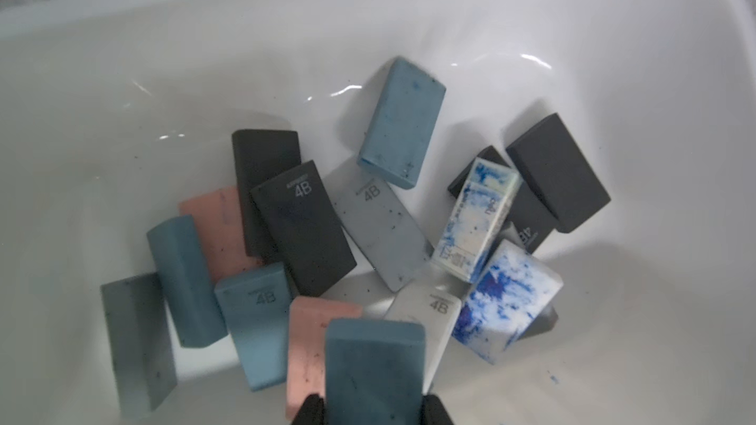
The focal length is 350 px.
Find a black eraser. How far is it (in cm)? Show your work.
Location: (549, 160)
Edge pixels: (529, 129), (587, 218)
Span in pixels = sqrt((587 - 529)^2 + (218 - 129)^2) = 106 px
Real span: about 4.3 cm
Distance from the camera = focal length * real span / span in pixels = 350 * 4.3 / 106 = 14.2 cm
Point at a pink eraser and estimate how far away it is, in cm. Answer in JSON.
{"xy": [313, 312], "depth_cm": 12.2}
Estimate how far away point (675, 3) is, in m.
0.109
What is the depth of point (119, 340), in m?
0.116
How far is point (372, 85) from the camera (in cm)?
14.3
